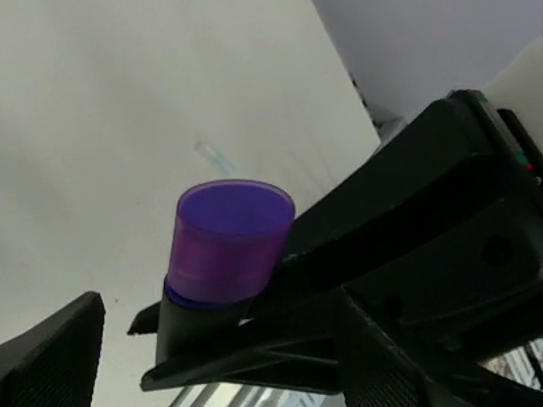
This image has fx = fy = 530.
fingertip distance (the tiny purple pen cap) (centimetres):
4
